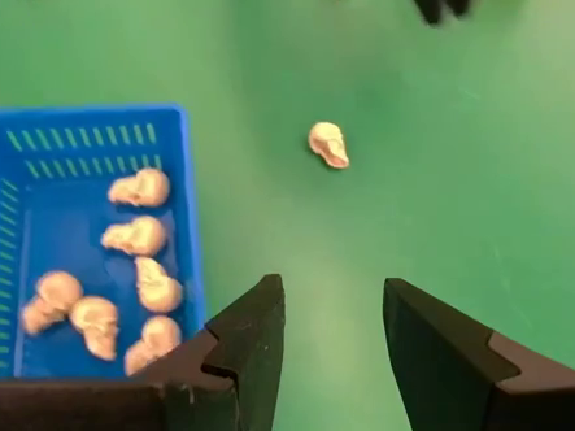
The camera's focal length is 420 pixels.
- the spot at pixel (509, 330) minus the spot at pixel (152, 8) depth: -5.7 centimetres
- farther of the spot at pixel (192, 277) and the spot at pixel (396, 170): the spot at pixel (396, 170)
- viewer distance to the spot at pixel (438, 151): 31.2 centimetres
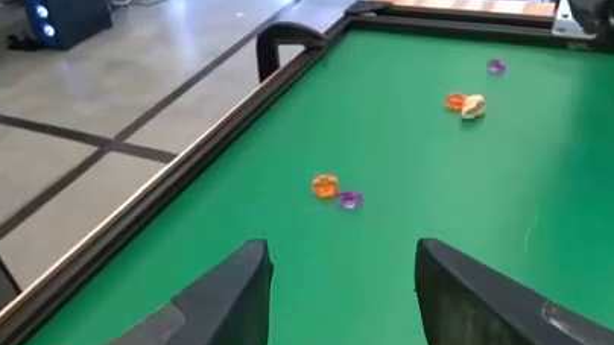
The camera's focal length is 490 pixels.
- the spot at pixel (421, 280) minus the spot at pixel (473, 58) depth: -53.7 centimetres
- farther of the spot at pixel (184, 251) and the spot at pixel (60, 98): the spot at pixel (60, 98)
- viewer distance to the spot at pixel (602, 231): 37.8 centimetres
